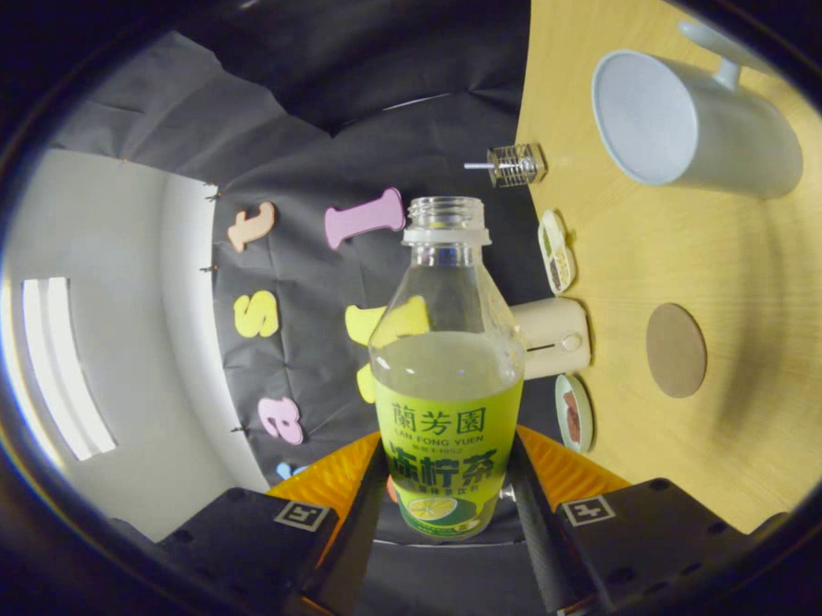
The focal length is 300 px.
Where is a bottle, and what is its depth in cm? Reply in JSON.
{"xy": [443, 345], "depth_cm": 9.4}
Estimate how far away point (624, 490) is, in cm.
6.3
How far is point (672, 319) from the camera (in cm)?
26.2
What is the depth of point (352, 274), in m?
0.912
